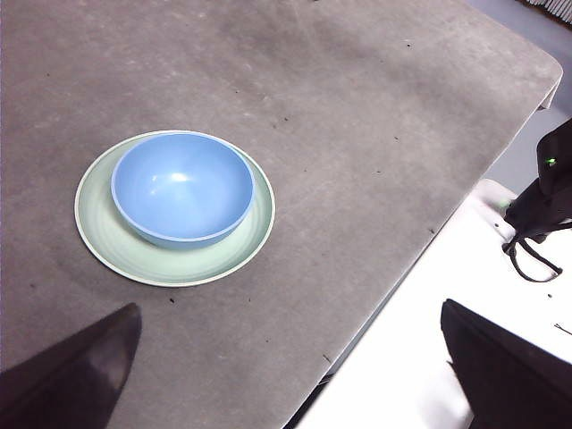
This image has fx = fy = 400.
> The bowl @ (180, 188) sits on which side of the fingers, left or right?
Left.
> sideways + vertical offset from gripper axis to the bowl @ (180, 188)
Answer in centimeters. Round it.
Left 13 centimeters / down 6 centimeters.
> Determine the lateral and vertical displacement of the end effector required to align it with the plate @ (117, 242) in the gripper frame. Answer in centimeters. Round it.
Left 18 centimeters / down 10 centimeters.
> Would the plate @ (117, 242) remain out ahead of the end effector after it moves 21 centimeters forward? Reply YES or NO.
YES.
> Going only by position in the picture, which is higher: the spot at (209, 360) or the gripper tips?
The gripper tips.
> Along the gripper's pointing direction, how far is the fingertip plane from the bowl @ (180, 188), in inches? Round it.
13 inches.
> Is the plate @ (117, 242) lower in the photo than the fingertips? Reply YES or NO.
NO.
